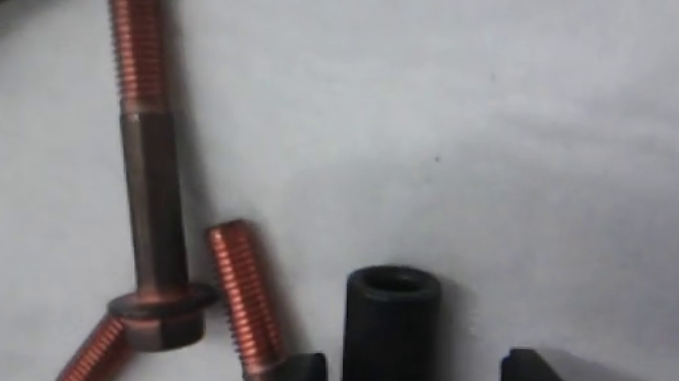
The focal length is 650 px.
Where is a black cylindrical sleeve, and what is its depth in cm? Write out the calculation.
Pixel: (389, 365)
Opposite edges: (343, 367), (436, 372)
Size in the image = √((436 − 343)² + (372 − 367)²) = 93 px
True size ≈ 1.6 cm
Depth = focal length × true size / size in the image = 650 × 1.6 / 93 = 11.2 cm
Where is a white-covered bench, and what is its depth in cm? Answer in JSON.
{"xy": [614, 108], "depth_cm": 10.8}
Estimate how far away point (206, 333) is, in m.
0.130
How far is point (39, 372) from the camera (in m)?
0.144
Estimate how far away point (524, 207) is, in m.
0.115
